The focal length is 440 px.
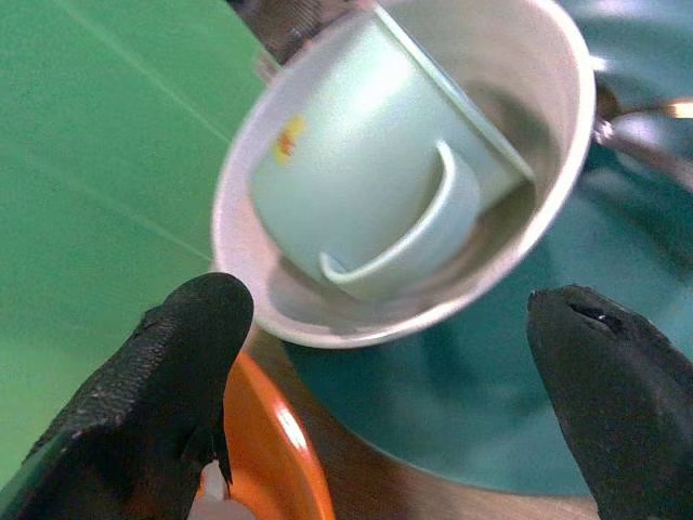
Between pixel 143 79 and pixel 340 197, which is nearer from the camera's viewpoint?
pixel 340 197

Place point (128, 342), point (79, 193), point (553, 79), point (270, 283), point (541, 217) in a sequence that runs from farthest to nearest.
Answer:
point (79, 193) > point (270, 283) > point (553, 79) > point (541, 217) > point (128, 342)

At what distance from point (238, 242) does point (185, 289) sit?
117 millimetres

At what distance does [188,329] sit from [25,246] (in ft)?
0.641

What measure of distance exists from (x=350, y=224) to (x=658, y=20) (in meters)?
0.161

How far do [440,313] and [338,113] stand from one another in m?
0.078

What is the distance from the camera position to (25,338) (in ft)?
0.712

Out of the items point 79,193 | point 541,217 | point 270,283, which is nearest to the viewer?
point 541,217

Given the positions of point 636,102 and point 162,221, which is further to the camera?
point 162,221

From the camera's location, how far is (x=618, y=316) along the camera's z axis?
0.078 meters

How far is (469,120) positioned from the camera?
13.9 cm

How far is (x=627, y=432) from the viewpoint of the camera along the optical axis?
0.225 ft

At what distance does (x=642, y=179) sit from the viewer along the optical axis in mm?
168

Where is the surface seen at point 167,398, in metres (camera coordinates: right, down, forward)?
(-0.027, 0.020, 0.065)

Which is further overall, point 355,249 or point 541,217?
point 355,249

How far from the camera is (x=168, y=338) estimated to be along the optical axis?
0.069 m

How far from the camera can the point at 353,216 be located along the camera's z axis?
0.508ft

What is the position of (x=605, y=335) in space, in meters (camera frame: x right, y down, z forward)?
(0.043, 0.013, 0.074)

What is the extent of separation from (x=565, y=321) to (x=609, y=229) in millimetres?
109

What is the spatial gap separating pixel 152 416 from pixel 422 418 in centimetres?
12.3

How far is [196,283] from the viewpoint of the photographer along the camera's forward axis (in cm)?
9.0

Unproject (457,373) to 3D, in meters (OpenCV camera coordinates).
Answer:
(0.042, 0.044, 0.172)

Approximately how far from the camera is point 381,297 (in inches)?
5.94
